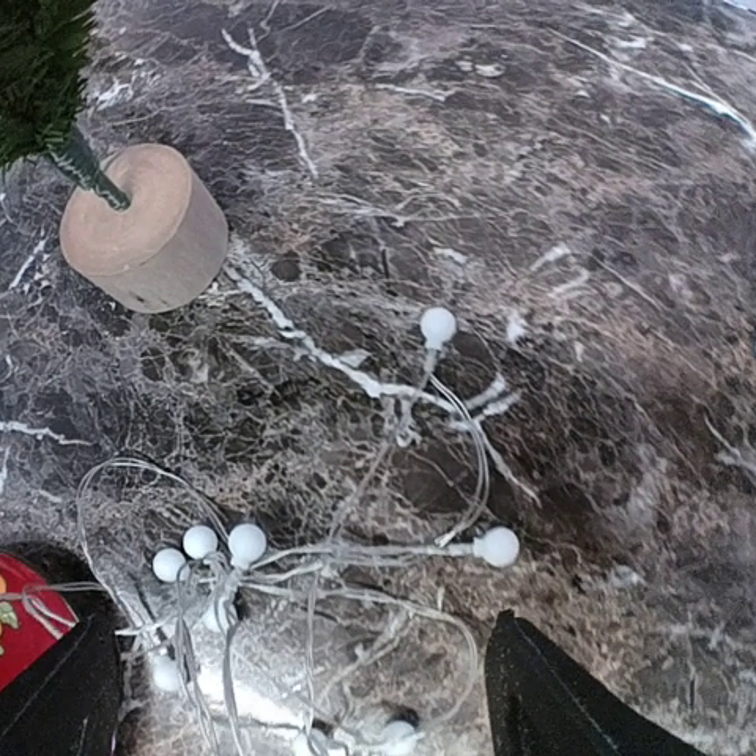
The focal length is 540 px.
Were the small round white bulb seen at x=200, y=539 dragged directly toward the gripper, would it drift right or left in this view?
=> Right.
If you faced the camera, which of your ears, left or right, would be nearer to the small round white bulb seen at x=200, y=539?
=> Right.
